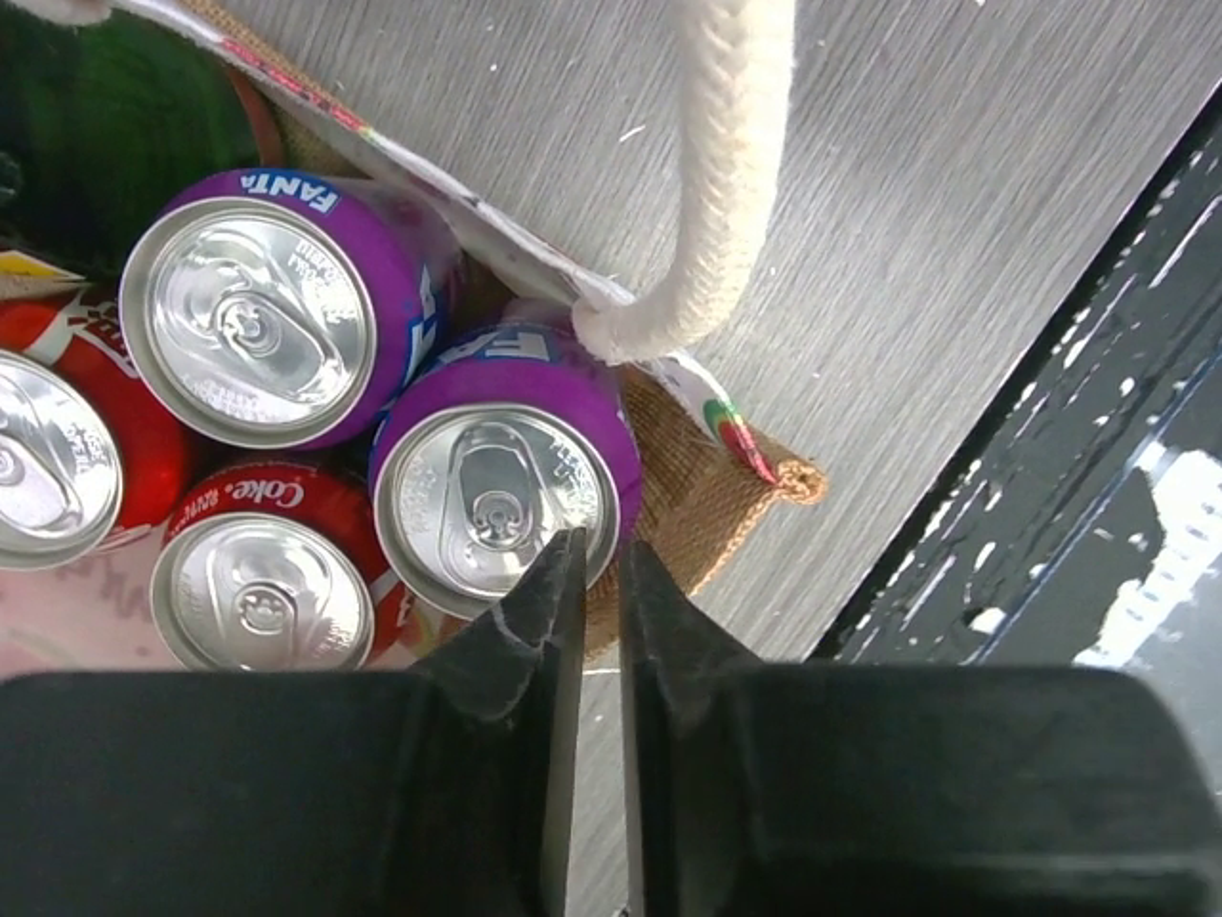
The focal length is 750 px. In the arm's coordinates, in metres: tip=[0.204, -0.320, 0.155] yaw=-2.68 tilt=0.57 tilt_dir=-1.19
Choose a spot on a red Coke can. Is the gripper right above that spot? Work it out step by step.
Red Coke can: at (100, 463)
Going straight down, the gripper lands at: (596, 523)
Gap right in the picture ≈ -0.112 m
Gap up in the picture ≈ 0.009 m
Picture right, in the arm's axes = (cos(yaw), sin(yaw)) = (cos(-2.68), sin(-2.68)) = (-0.895, -0.445)
Picture up, in the arm's axes = (-sin(yaw), cos(yaw)) = (0.445, -0.895)
Move = gap right * picture right + gap up * picture up = -0.112 * (-0.895, -0.445) + 0.009 * (0.445, -0.895) = (0.104, 0.042) m
Goal = tip + move = (0.204, -0.320) + (0.104, 0.042) = (0.308, -0.278) m
Length of the move = sqrt(0.104^2 + 0.042^2) = 0.112 m
Lined up (within 0.02 m)? 0.112 >= 0.02, so no
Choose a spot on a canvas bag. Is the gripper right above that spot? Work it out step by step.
Canvas bag: at (745, 467)
Going straight down, the gripper lands at: (596, 523)
Gap right in the picture ≈ 0.033 m
Gap up in the picture ≈ 0.012 m
Picture right, in the arm's axes = (cos(yaw), sin(yaw)) = (cos(-2.68), sin(-2.68)) = (-0.895, -0.445)
Picture up, in the arm's axes = (-sin(yaw), cos(yaw)) = (0.445, -0.895)
Move = gap right * picture right + gap up * picture up = 0.033 * (-0.895, -0.445) + 0.012 * (0.445, -0.895) = (-0.024, -0.025) m
Goal = tip + move = (0.204, -0.320) + (-0.024, -0.025) = (0.180, -0.345) m
Length of the move = sqrt((-0.024)^2 + (-0.025)^2) = 0.035 m
Lined up (within 0.02 m)? 0.035 >= 0.02, so no
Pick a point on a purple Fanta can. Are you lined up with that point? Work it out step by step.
Purple Fanta can: at (287, 297)
Going straight down, the gripper lands at: (596, 523)
Gap right in the picture ≈ -0.065 m
Gap up in the picture ≈ 0.046 m
Picture right, in the arm's axes = (cos(yaw), sin(yaw)) = (cos(-2.68), sin(-2.68)) = (-0.895, -0.445)
Picture up, in the arm's axes = (-sin(yaw), cos(yaw)) = (0.445, -0.895)
Move = gap right * picture right + gap up * picture up = -0.065 * (-0.895, -0.445) + 0.046 * (0.445, -0.895) = (0.079, -0.012) m
Goal = tip + move = (0.204, -0.320) + (0.079, -0.012) = (0.283, -0.332) m
Length of the move = sqrt(0.079^2 + (-0.012)^2) = 0.080 m
Lined up (within 0.02 m)? 0.080 >= 0.02, so no
